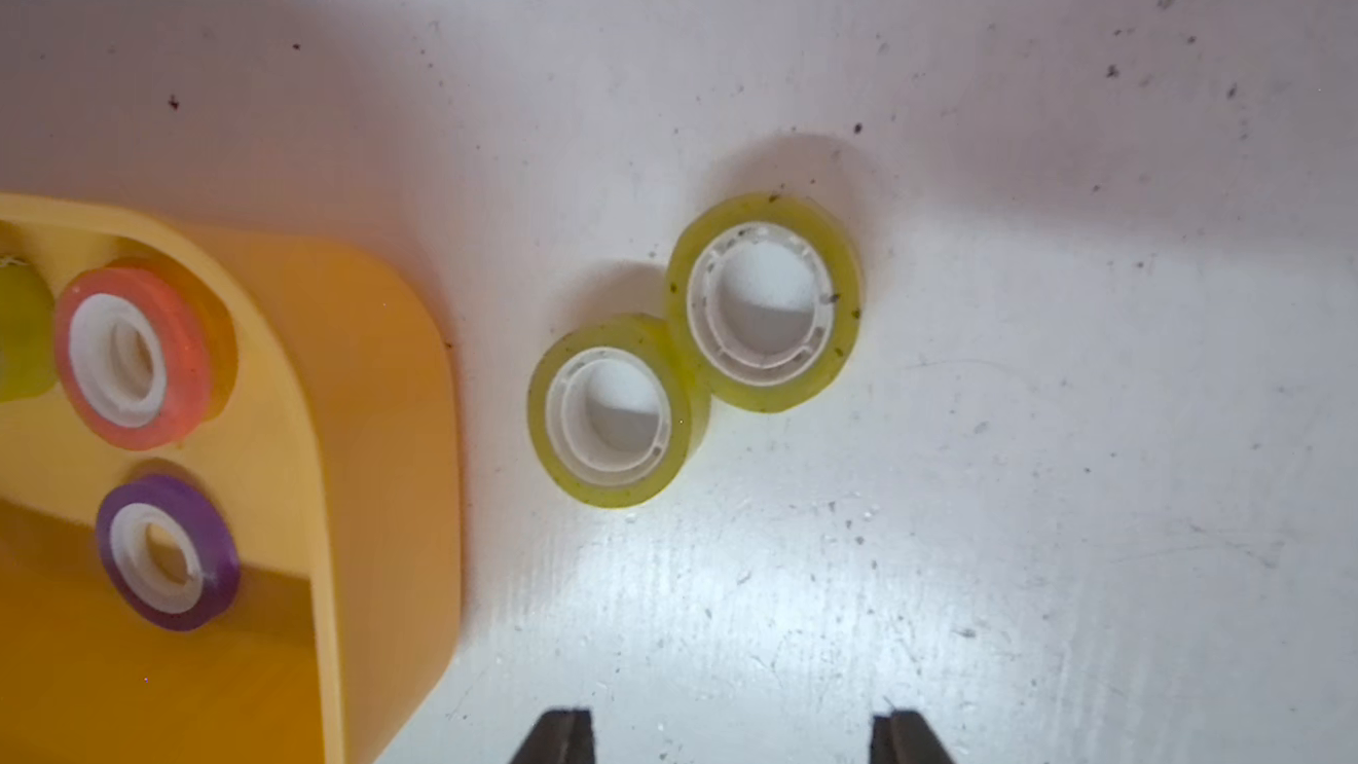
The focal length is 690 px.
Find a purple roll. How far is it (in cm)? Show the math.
Location: (184, 593)
Endpoints: (121, 485), (214, 616)
Span in the image = √((214 − 121)² + (616 − 485)²) = 161 px
Real span ≈ 5.3 cm
Depth = focal length × real span / span in the image = 690 × 5.3 / 161 = 22.7 cm
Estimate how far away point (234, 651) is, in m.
0.242
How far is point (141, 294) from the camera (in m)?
0.211
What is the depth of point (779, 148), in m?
0.172
